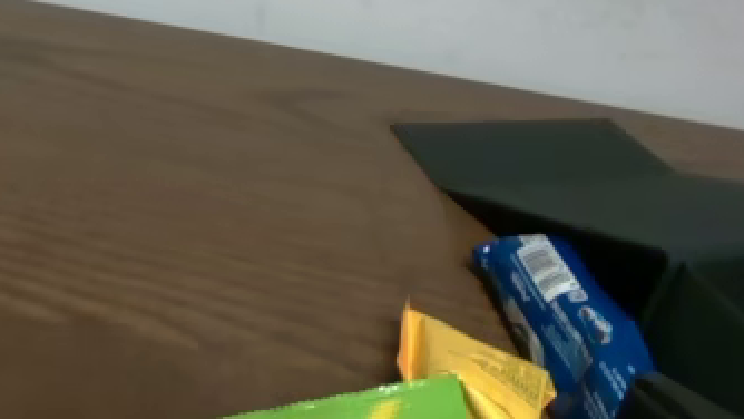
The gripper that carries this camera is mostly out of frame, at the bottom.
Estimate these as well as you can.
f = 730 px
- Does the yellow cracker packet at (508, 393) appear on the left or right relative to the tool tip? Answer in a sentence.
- To grasp the yellow cracker packet at (508, 393), the jaws have to slide right.
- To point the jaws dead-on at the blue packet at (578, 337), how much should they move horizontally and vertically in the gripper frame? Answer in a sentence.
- Aligning the claw with the blue packet at (578, 337) in the gripper's frame takes 5.1 inches right and 5.2 inches down.
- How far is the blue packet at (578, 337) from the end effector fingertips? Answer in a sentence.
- The blue packet at (578, 337) lies roughly 9.9 inches from the fingertips.
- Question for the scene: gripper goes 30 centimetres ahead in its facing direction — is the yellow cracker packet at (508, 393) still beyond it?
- no
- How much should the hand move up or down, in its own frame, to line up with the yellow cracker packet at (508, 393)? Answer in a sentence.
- The up/down move of the end effector in its own frame that lines it up with the yellow cracker packet at (508, 393) is 5.4 inches down.
